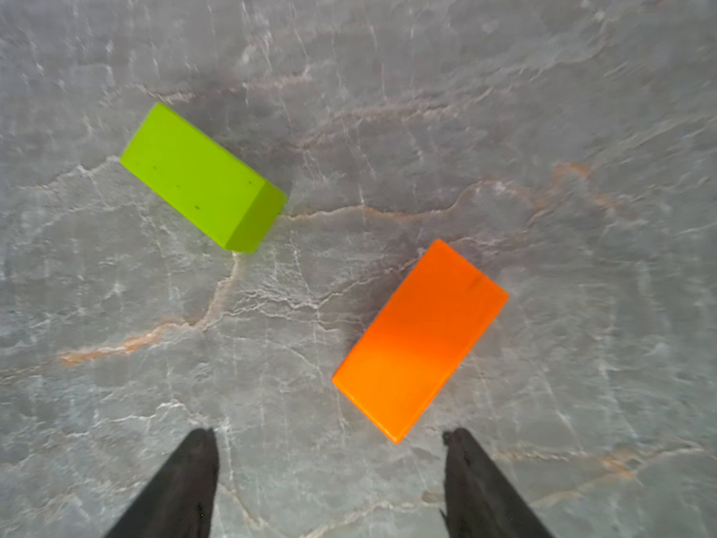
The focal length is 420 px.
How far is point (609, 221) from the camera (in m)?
0.16
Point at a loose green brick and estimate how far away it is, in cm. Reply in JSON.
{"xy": [202, 175], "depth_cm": 16.7}
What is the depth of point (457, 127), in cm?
18.1
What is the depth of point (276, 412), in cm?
17.7
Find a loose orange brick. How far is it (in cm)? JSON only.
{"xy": [422, 336], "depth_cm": 14.2}
